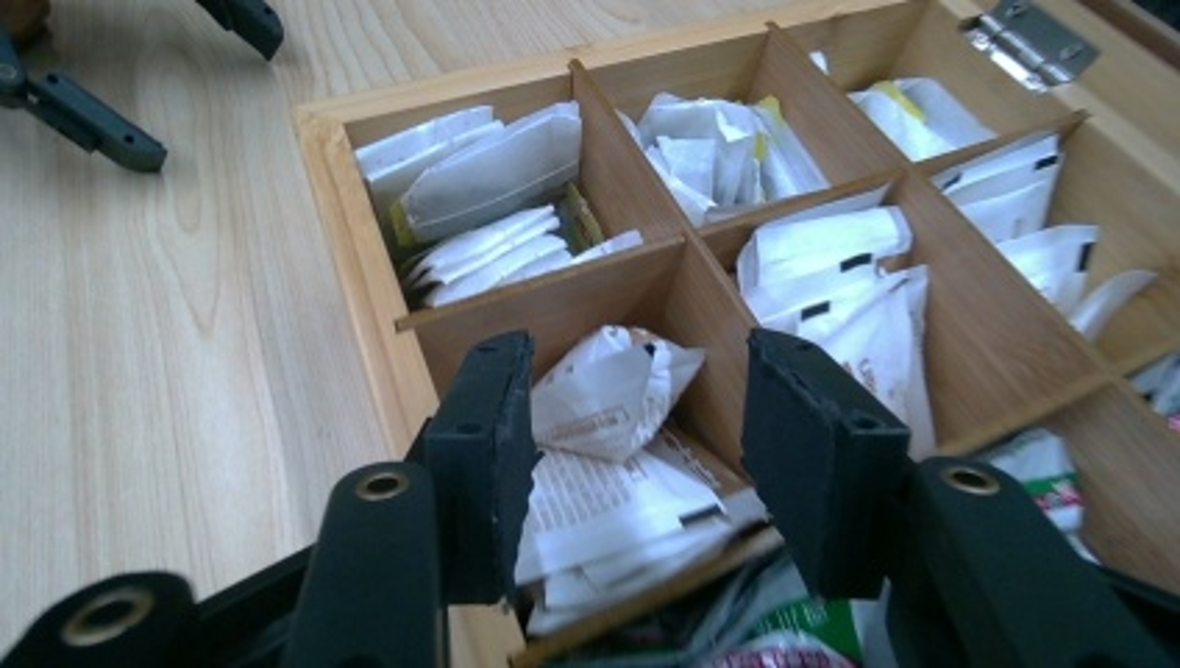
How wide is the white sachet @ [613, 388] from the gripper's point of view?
Looks like 3 centimeters.
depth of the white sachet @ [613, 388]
14 centimeters or so.
